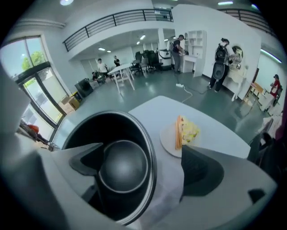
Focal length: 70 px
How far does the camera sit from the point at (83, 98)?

roughly 3.0m

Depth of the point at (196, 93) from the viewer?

roughly 1.5m

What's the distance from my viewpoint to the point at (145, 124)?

roughly 0.3m

